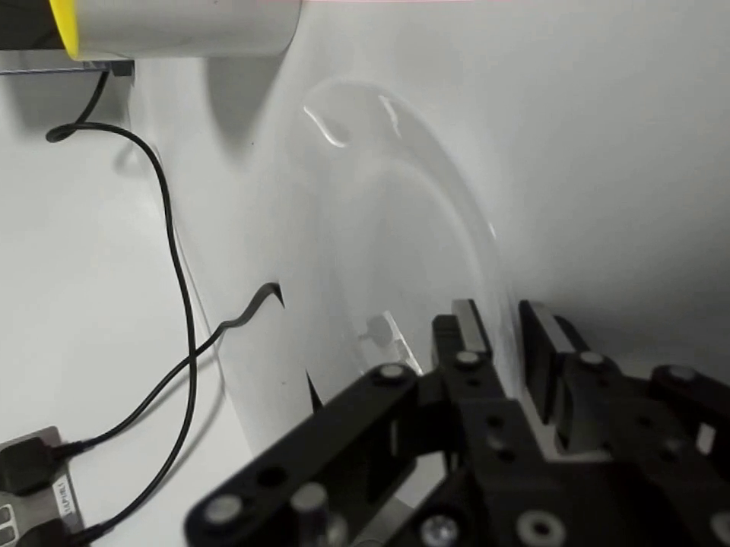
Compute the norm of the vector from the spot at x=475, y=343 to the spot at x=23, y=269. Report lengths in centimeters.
61.0 cm
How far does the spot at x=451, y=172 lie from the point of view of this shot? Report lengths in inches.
7.3 in
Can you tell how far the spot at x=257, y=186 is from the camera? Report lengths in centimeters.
35.3 cm
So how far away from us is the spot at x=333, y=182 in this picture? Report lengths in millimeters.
256 mm
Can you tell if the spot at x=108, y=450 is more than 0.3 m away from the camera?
yes
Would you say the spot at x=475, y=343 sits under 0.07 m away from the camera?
no
